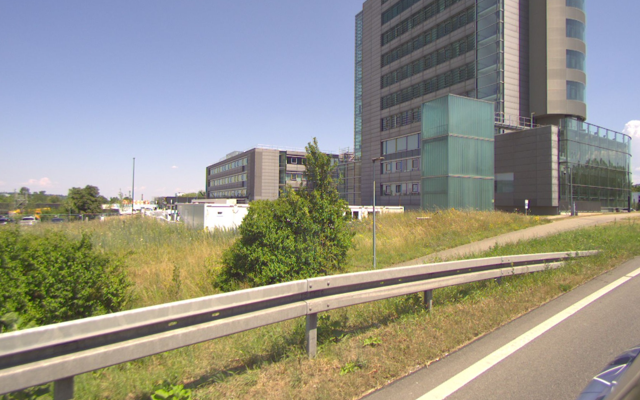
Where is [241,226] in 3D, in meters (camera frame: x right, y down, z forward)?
(-3.08, 0.98, 14.68)

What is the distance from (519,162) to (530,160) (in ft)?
4.13

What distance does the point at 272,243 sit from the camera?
1538 centimetres

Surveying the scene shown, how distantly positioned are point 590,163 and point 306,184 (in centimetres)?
3888

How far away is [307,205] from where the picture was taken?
15.8 metres

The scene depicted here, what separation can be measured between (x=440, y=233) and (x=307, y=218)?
456 inches

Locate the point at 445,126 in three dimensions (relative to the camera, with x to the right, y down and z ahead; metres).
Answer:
(10.93, -6.19, 33.57)

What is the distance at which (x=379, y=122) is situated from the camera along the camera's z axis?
64425 mm

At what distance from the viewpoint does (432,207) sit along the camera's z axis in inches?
1276

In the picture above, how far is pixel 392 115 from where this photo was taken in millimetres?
61878

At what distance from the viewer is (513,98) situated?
45766 millimetres

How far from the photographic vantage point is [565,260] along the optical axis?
7.68m

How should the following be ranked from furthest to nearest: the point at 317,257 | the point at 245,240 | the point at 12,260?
the point at 317,257 > the point at 245,240 > the point at 12,260

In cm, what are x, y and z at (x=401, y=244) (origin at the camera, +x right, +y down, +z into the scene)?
(479, 250, 2283)

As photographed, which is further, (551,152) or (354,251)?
(551,152)

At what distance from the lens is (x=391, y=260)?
19061 mm

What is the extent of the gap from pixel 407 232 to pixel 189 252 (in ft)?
45.6

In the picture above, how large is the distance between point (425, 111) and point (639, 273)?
98.2 feet

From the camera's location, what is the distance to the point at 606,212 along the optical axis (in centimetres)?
3867

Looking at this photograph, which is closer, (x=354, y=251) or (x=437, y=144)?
(x=354, y=251)

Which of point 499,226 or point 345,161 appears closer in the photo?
point 499,226

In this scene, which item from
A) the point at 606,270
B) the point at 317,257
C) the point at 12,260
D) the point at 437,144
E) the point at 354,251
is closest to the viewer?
the point at 606,270

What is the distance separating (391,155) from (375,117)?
789 cm
